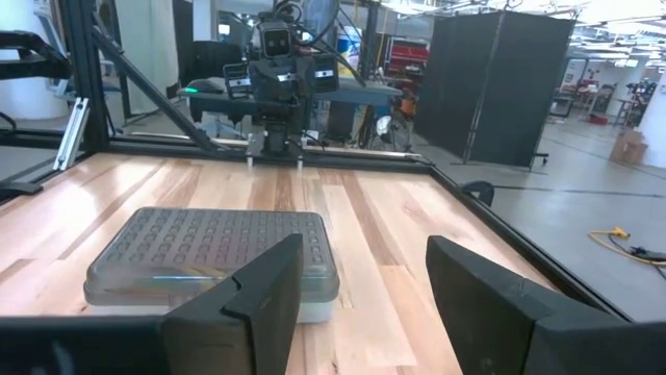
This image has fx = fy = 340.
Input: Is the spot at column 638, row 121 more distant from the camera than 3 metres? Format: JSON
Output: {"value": true}
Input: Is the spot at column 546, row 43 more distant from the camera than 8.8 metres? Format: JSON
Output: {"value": false}
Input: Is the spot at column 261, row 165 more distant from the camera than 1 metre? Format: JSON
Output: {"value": false}
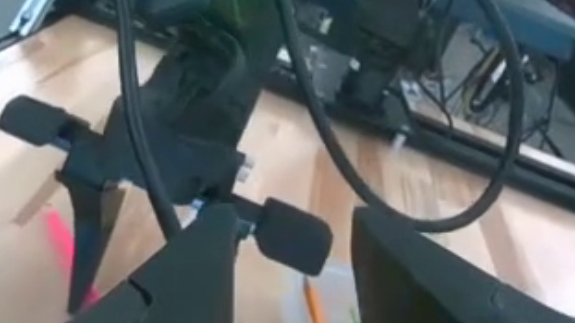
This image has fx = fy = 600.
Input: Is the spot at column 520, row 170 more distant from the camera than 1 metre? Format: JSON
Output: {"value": false}
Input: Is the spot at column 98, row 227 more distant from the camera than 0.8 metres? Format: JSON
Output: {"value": false}
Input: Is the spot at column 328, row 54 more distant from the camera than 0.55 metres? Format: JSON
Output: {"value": true}
